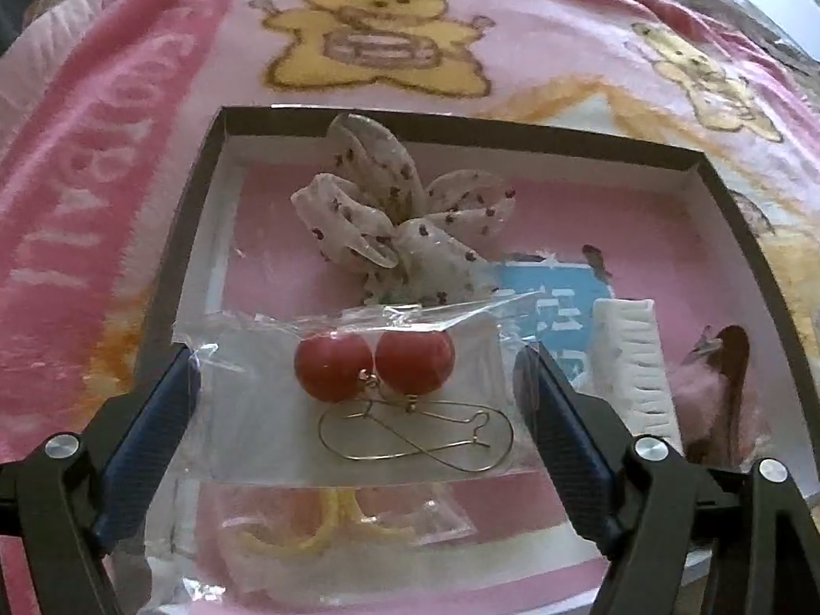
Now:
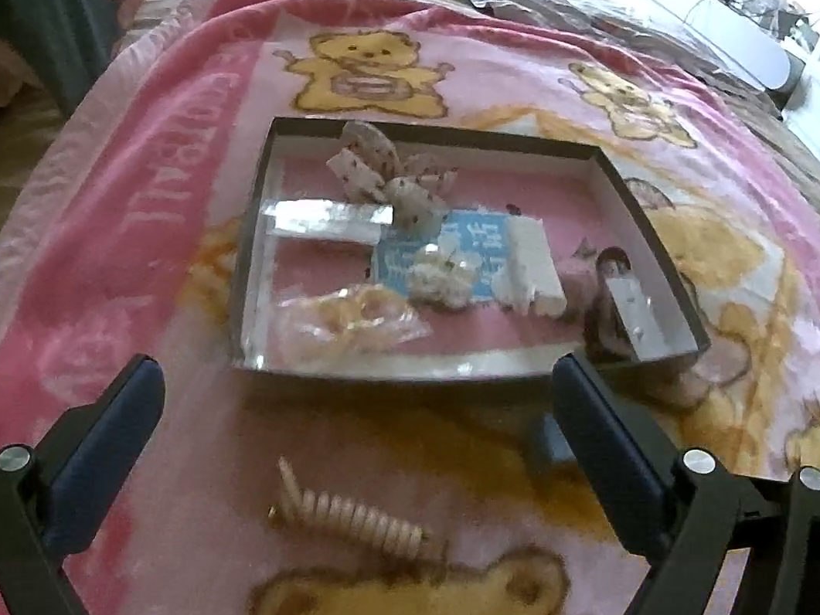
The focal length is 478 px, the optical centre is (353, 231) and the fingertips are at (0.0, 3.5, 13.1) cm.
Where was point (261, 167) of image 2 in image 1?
[192, 199]
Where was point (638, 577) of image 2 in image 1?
out of view
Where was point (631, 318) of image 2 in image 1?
[749, 445]
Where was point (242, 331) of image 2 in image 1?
[151, 524]
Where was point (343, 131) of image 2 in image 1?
[331, 129]
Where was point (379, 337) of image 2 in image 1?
[382, 533]
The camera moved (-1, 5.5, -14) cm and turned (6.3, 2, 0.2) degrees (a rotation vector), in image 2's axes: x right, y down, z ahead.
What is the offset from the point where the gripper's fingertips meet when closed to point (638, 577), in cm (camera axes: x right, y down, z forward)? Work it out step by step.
Match in image 1: out of view, so can't triangulate
Depth by eye ≈ 16.7 cm
Right of the camera ≈ 15.1 cm
Down from the camera ≈ 18.3 cm
From the fingertips = (right, down, depth) − fingertips = (15.1, 18.3, 16.7) − (0.0, 3.5, 13.1) = (15.1, 14.8, 3.6) cm
Is that point where the fingertips would close? no
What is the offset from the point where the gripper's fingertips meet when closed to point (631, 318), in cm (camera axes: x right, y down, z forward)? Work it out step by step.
Match in image 1: (749, 445)
Lens distortion: too large to triangulate
Depth by eye ≈ 27.5 cm
Right of the camera ≈ 18.5 cm
Down from the camera ≈ 5.8 cm
From the fingertips = (right, down, depth) − fingertips = (18.5, 5.8, 27.5) − (0.0, 3.5, 13.1) = (18.5, 2.3, 14.4) cm
Is that point where the fingertips would close? no
